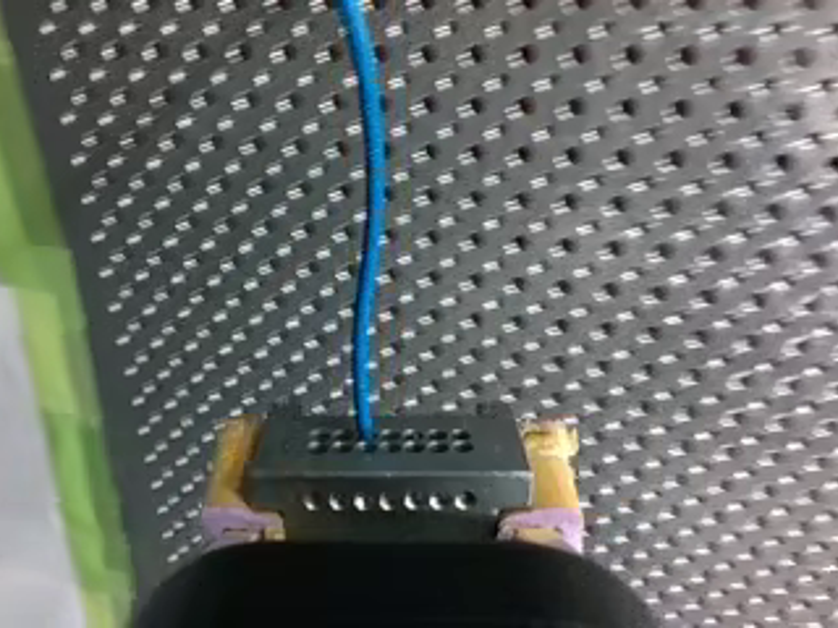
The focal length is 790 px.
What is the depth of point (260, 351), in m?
0.41
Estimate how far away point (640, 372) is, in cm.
37.0
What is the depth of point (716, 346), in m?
0.35
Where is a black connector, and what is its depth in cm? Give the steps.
Pixel: (388, 480)
Edges: (244, 473), (530, 473)
Size in the image = 530 − 244 = 286 px
Real size ≈ 4.1 cm
Depth = focal length × real size ÷ size in the image = 790 × 4.1 ÷ 286 = 11.3 cm
